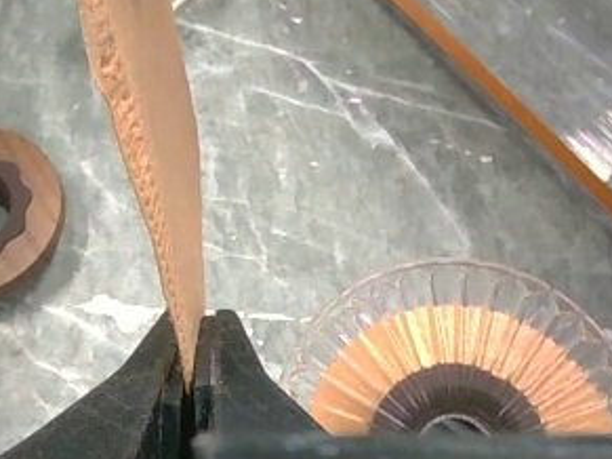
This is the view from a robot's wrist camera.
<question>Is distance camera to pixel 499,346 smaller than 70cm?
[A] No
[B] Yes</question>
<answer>[B]</answer>
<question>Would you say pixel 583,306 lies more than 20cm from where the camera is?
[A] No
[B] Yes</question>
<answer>[B]</answer>
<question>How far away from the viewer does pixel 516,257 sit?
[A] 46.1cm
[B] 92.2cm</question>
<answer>[A]</answer>
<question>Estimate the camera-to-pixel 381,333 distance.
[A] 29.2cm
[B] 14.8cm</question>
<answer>[A]</answer>
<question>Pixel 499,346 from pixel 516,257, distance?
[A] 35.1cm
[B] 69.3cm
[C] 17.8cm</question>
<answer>[C]</answer>
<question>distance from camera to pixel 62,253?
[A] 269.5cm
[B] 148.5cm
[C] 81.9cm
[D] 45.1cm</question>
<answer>[D]</answer>
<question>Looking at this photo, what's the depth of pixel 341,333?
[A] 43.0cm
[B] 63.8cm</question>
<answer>[A]</answer>
